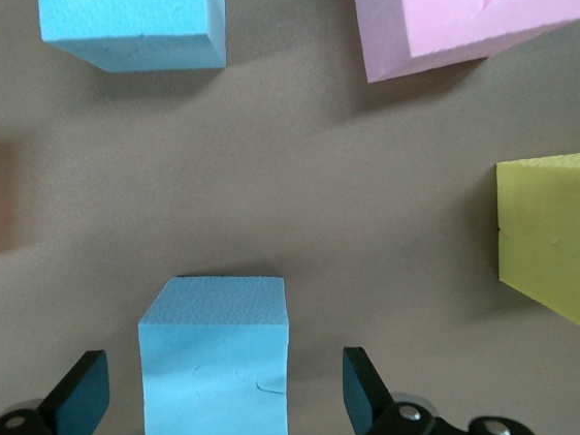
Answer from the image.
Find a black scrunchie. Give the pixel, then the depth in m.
This photo doesn't show any black scrunchie.
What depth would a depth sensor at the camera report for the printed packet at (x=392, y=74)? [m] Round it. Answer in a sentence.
The camera can't see the printed packet from here.
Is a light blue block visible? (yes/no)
yes
